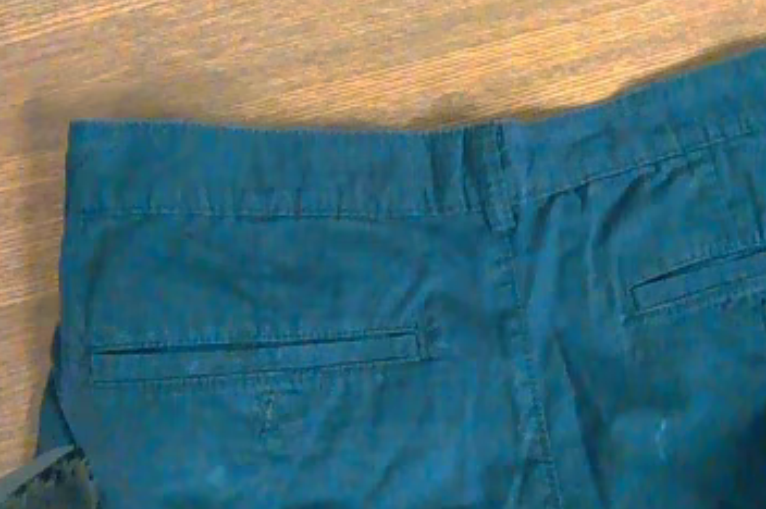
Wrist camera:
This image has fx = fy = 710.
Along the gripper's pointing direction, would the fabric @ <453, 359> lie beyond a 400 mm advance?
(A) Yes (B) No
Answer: B
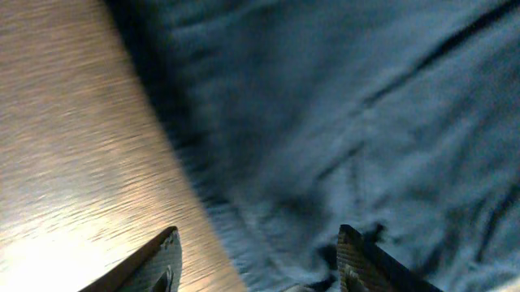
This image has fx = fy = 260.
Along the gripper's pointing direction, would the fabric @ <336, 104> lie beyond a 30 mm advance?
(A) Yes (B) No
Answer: A
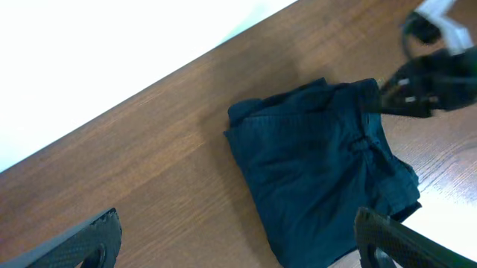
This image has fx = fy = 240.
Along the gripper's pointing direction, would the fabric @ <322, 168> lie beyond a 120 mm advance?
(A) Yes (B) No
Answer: A
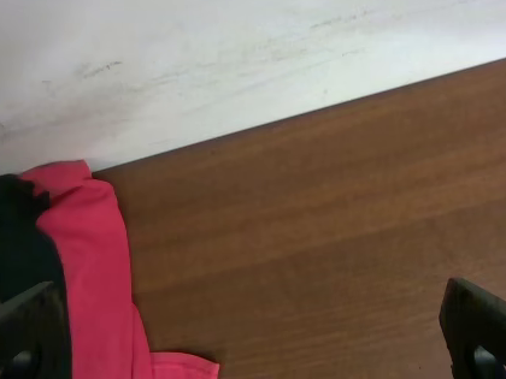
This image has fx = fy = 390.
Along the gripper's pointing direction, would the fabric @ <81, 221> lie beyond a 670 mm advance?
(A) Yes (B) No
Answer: B
